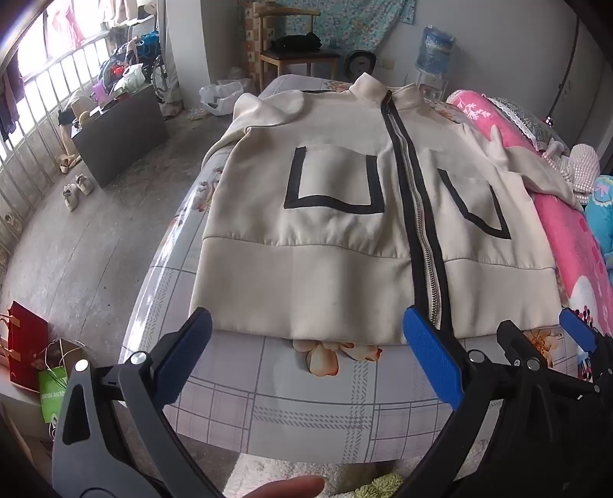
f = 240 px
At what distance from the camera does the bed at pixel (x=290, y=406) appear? 15.6 centimeters
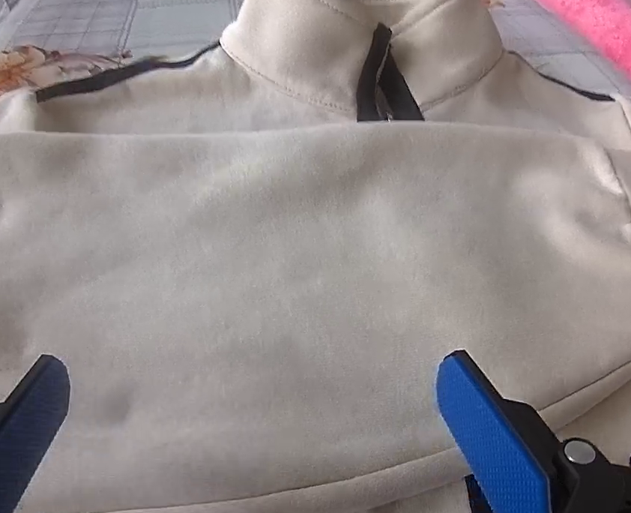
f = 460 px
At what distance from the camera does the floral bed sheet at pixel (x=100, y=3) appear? 32.4 centimeters
